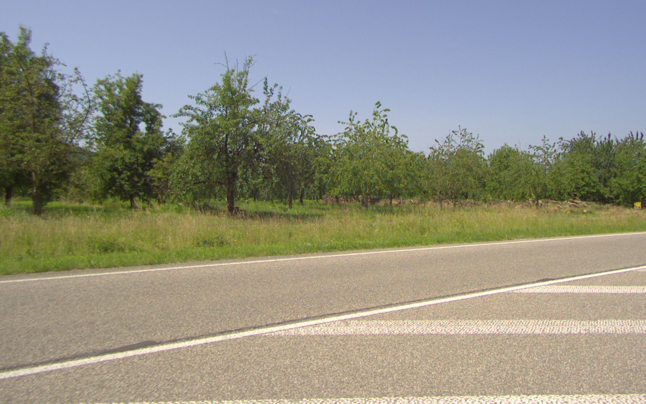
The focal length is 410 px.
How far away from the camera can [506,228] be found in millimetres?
15795

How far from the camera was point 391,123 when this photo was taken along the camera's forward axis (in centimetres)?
2602

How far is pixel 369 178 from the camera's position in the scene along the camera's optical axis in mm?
21520

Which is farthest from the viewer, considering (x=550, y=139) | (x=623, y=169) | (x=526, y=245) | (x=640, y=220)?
(x=623, y=169)

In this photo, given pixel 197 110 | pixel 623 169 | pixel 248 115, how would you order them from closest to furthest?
1. pixel 197 110
2. pixel 248 115
3. pixel 623 169

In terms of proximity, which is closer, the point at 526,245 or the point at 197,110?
the point at 526,245

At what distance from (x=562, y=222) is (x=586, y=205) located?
21.5 metres

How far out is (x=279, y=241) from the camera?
10.5 meters

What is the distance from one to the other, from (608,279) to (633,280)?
0.37 m

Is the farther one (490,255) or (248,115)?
(248,115)

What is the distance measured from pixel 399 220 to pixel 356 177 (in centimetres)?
736

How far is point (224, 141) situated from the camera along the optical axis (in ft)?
56.2

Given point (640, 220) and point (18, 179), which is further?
point (640, 220)

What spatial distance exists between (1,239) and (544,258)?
12.5 m

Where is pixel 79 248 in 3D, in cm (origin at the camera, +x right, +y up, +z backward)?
(-567, -103, -939)

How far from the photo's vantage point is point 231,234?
470 inches

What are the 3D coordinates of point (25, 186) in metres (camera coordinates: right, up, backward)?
(-14.03, 0.68, -18.84)

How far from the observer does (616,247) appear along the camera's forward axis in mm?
11759

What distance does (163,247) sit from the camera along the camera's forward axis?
33.2 ft

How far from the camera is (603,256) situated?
32.9ft

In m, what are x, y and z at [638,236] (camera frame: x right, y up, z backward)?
(11.16, -1.18, -14.67)

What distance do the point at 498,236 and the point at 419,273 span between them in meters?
7.53

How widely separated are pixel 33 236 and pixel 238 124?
362 inches
